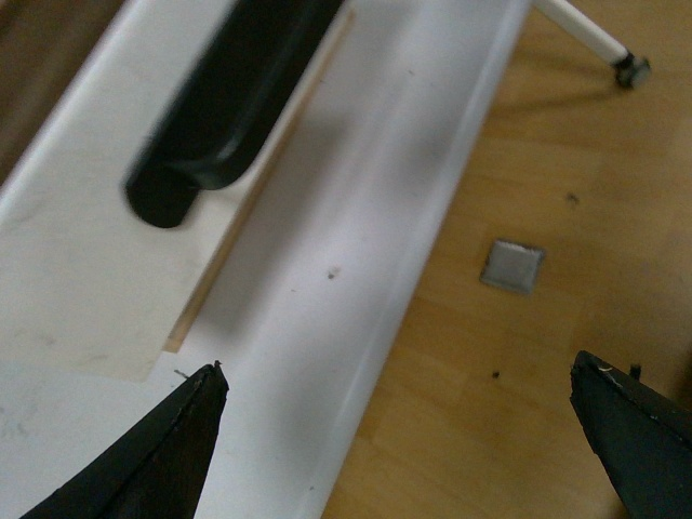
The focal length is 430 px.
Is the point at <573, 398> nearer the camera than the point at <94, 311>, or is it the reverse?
point at <573, 398>
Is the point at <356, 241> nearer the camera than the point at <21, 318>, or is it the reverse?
point at <21, 318>
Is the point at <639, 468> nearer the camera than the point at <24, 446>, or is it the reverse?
point at <639, 468>
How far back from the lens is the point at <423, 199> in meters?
0.299
